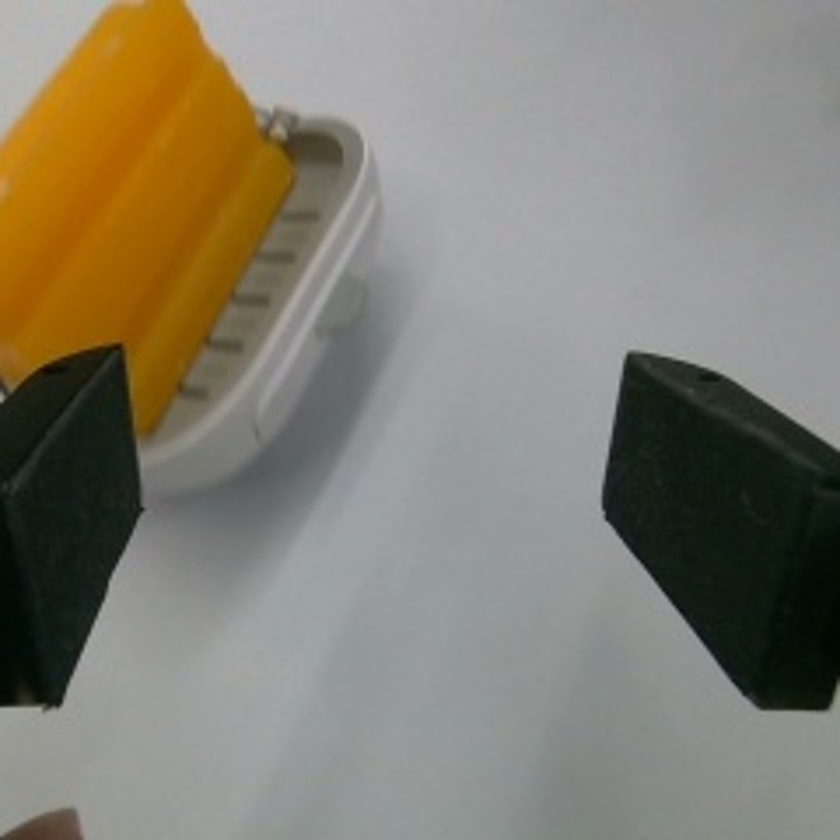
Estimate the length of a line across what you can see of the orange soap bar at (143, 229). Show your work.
Actual span ~ 6.8 cm
Edges: (13, 130), (227, 293)
Span in the image = sqrt((227 - 13)**2 + (293 - 130)**2) = 269 px
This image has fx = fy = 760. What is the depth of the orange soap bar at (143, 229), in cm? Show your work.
Depth = focal length * actual span / span in the image = 760 * 6.8 / 269 = 19.2 cm
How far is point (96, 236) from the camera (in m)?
0.188
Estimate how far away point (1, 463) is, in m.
0.077
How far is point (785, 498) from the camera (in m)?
0.078
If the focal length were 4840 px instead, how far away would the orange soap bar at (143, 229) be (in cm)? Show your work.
Depth = focal length * actual span / span in the image = 4840 * 6.8 / 269 = 122.3 cm
